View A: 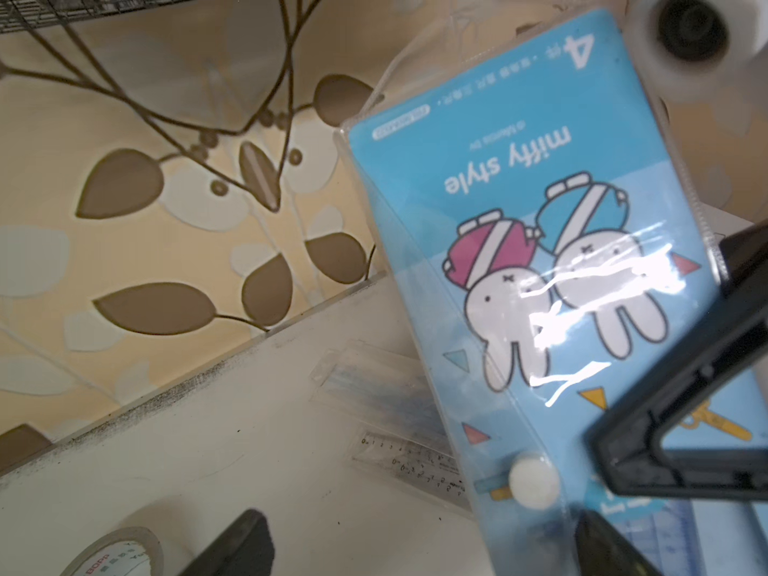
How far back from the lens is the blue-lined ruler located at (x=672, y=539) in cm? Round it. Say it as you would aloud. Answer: ten centimetres
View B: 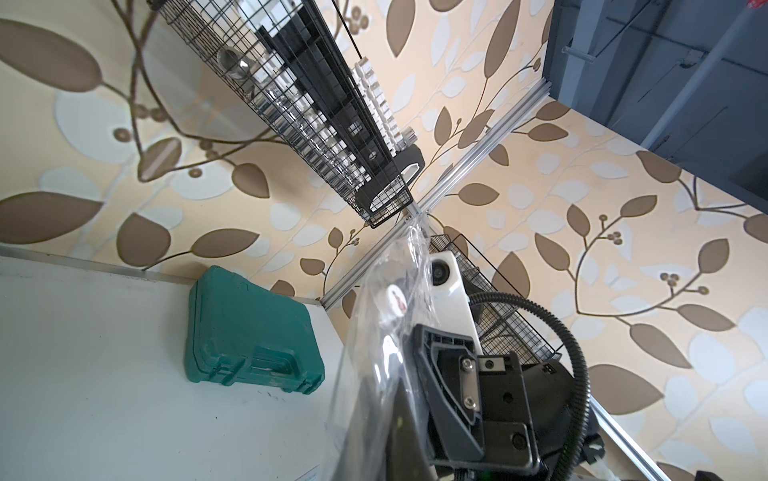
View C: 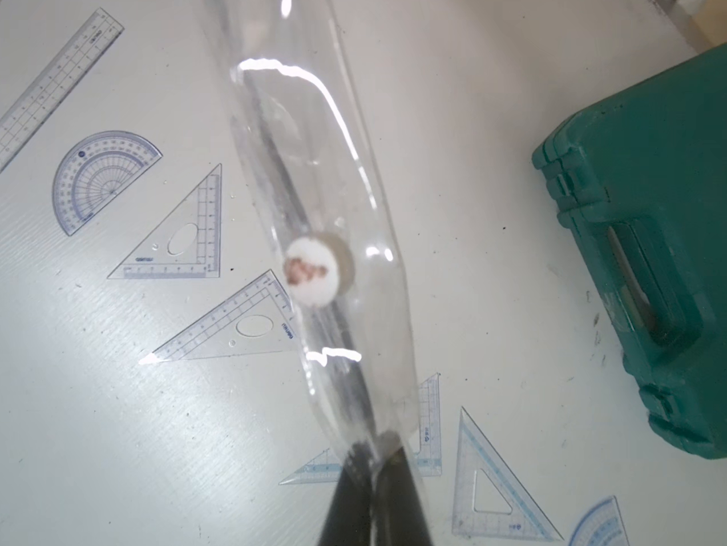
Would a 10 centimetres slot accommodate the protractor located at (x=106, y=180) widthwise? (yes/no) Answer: yes
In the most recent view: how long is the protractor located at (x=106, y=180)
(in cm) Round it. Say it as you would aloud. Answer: eight centimetres
